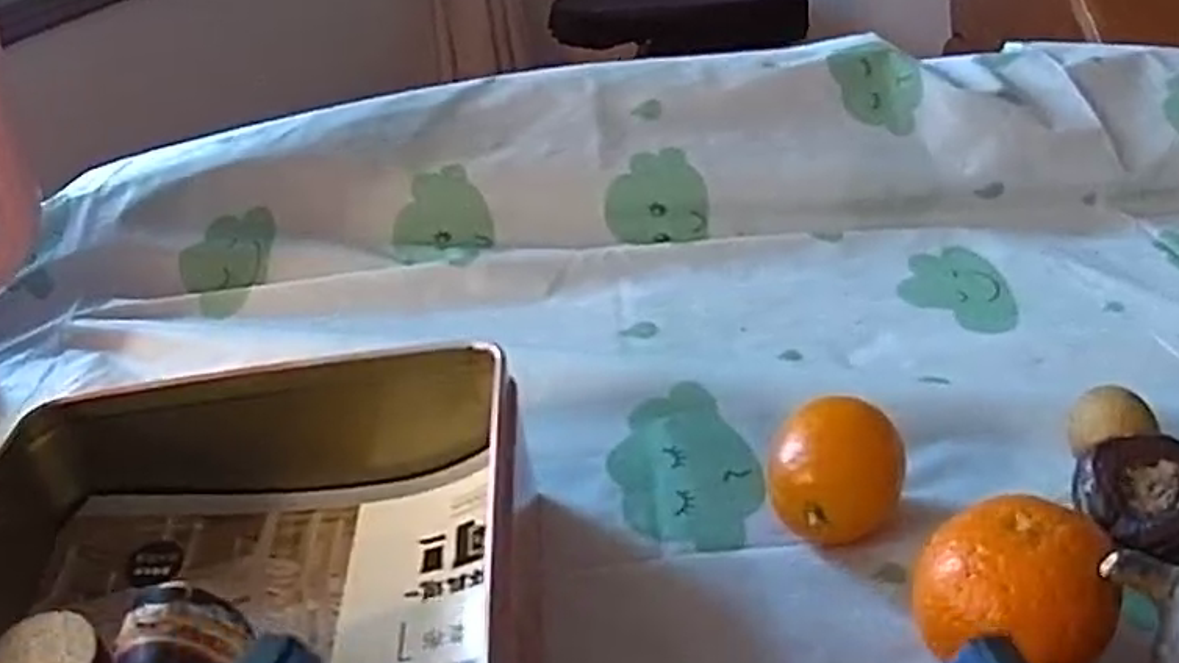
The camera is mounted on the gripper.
Prompt: Before the grasp: does the smooth orange at 835,465 fit within a 0.8 in grip aperture? (Y/N)
Response: N

Prompt: How far do you reckon the smooth orange at 835,465 is from the dark wrinkled fruit at 1148,494 (inches)? A rough figure will do.
Response: 3

